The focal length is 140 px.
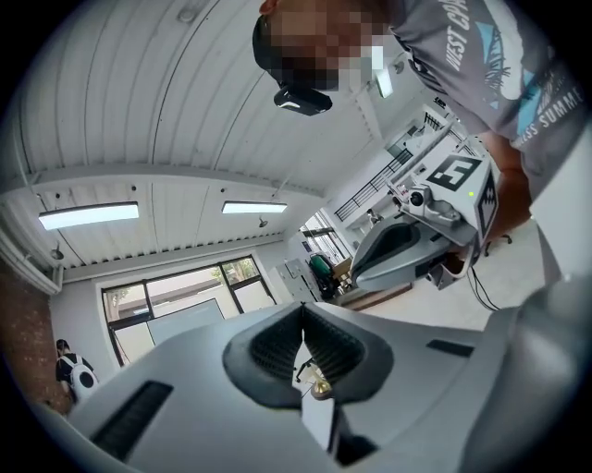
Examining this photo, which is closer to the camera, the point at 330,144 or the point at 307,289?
the point at 330,144

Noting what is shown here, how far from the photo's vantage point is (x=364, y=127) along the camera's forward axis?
2020mm

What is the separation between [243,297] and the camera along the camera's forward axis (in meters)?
2.816

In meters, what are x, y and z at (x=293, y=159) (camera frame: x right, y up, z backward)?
(-0.062, 1.160, -1.968)

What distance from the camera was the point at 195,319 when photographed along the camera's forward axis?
1617 mm

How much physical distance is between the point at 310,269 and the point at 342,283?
1.076 metres

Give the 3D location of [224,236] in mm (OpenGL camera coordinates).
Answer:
(-1529, -15, -2710)

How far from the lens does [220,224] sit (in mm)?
2330

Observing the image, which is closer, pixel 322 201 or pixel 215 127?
pixel 215 127

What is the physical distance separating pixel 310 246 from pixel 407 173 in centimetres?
372.2

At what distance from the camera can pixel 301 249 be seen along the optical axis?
4.583 meters

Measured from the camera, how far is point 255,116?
1.145 meters

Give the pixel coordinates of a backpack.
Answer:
(85,380)

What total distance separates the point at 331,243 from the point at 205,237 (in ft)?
18.261

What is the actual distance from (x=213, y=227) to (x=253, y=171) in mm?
1283

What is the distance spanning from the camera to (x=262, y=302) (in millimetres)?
2568

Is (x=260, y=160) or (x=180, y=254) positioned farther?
(x=180, y=254)

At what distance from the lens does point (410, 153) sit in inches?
206.95
